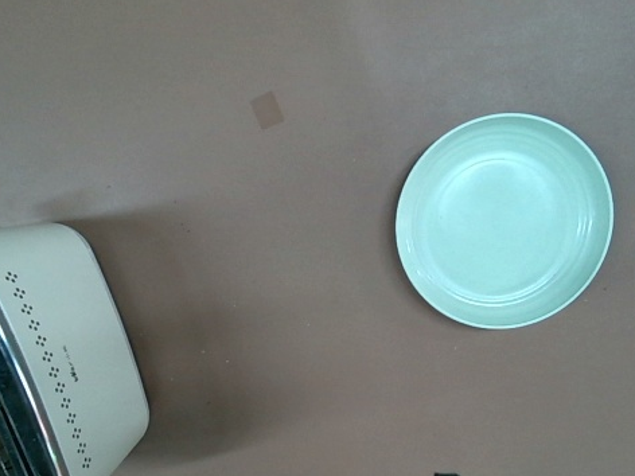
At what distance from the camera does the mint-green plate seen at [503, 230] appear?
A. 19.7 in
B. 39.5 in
A. 19.7 in
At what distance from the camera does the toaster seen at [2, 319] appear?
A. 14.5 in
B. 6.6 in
A. 14.5 in
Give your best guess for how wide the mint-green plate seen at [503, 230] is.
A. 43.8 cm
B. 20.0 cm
B. 20.0 cm
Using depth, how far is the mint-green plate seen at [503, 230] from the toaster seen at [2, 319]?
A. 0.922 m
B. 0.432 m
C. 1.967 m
B. 0.432 m
